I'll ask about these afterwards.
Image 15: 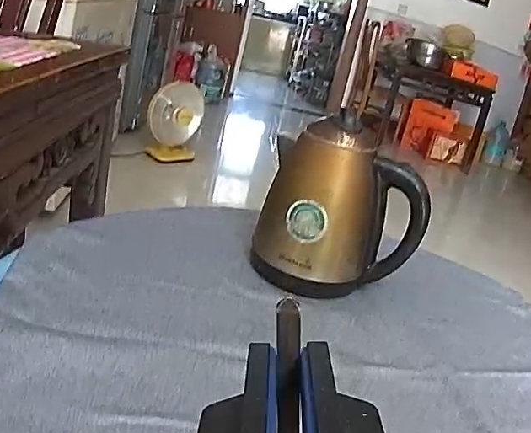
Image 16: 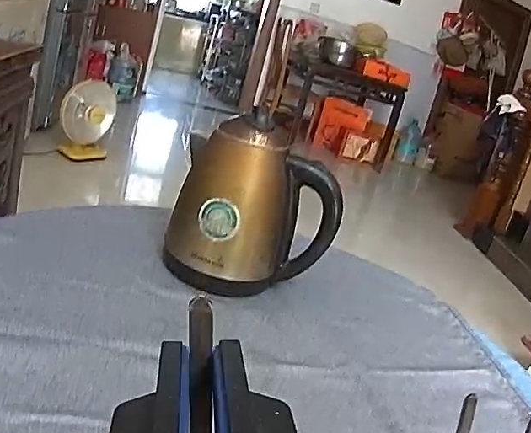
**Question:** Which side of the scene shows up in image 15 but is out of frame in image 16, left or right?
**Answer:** left

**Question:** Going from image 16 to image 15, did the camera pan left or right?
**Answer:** left

